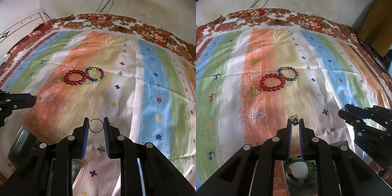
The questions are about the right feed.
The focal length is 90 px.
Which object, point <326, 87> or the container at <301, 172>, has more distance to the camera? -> Point <326, 87>
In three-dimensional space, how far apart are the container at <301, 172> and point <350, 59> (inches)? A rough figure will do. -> 26 in
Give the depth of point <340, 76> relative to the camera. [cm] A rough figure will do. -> 37 cm
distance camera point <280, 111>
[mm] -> 235 mm
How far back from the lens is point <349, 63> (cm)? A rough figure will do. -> 47 cm
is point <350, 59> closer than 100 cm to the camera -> Yep
